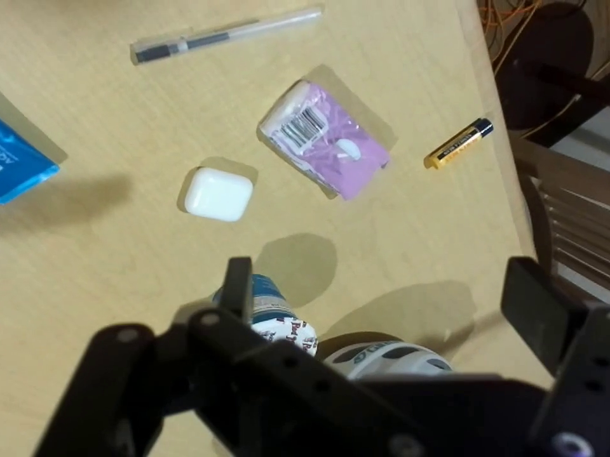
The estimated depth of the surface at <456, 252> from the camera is 57cm.
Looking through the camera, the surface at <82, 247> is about 39cm away.
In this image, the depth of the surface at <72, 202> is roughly 36cm.
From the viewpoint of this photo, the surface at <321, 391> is 8cm away.
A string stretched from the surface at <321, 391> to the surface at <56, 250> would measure 36cm.
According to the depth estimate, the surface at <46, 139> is 33cm from the camera.
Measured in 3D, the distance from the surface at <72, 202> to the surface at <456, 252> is 43cm.
